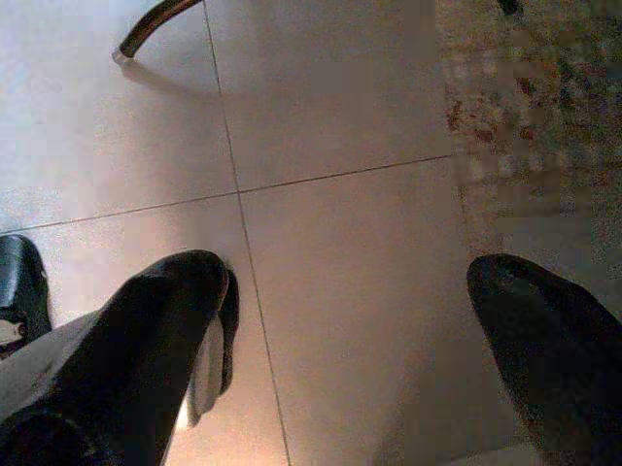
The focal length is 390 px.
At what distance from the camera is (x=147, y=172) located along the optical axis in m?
0.605

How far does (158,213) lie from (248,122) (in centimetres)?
19.8

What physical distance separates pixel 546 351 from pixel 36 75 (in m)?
0.734

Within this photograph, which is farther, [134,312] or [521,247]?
[521,247]

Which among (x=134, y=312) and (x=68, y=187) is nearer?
(x=134, y=312)

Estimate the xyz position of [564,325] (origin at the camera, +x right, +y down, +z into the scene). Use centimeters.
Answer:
(4.4, 1.7, 6.7)

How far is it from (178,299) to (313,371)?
60.0 cm

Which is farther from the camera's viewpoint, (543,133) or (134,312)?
(543,133)

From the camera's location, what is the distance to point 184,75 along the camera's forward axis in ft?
2.002

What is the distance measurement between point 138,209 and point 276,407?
1.247ft

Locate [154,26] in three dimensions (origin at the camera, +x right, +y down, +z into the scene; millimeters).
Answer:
(-210, -273, 527)

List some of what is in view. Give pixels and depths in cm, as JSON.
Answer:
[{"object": "patterned rug", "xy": [525, 108], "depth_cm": 69.0}, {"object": "tiled floor", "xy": [340, 116], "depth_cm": 64.1}]

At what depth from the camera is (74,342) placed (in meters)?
0.062

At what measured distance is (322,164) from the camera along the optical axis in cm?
63.5

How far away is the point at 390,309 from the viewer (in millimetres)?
649

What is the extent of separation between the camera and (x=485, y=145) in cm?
68.0

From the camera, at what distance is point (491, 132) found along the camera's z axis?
0.681 metres

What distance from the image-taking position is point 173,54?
0.608 metres
